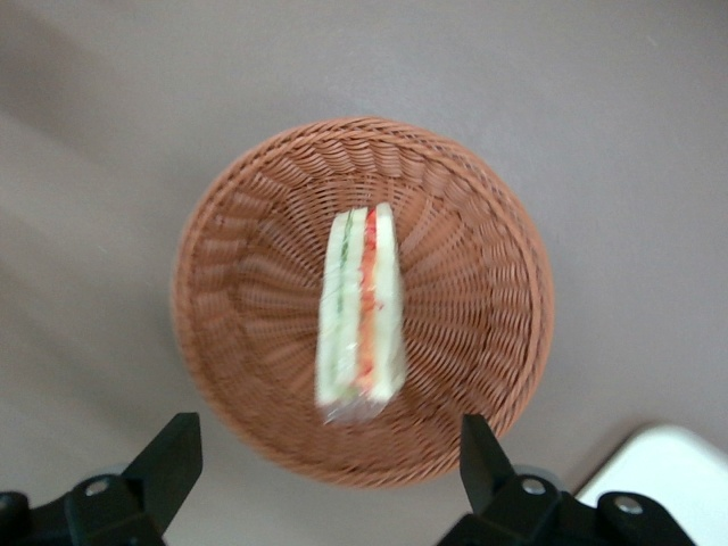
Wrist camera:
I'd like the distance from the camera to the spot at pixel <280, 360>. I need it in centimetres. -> 39.7 centimetres.
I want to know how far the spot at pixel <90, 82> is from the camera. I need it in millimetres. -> 373 millimetres.
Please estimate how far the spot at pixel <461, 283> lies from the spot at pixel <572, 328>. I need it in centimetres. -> 10.6 centimetres.
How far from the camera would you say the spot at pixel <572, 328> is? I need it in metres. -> 0.375 metres.
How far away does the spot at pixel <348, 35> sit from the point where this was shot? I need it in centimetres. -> 34.6 centimetres.
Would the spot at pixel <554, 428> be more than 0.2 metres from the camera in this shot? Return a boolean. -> True
